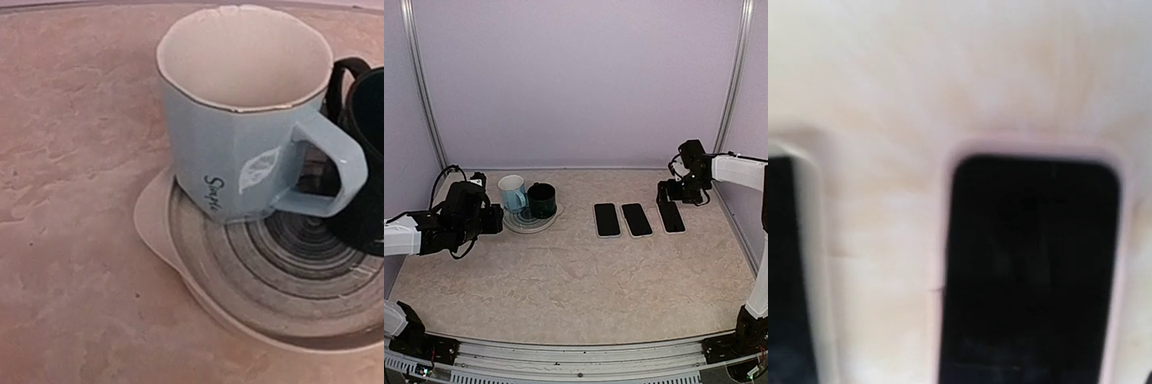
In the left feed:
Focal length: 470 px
What would a ruler say the light blue mug near x=238, y=110 is, lengthwise?
A: 4 in B: 3 in C: 7 in
Answer: A: 4 in
Along the viewing direction, how far away is the light blue mug near x=238, y=110?
A: 4 in B: 7 in C: 23 in D: 13 in
Answer: B: 7 in
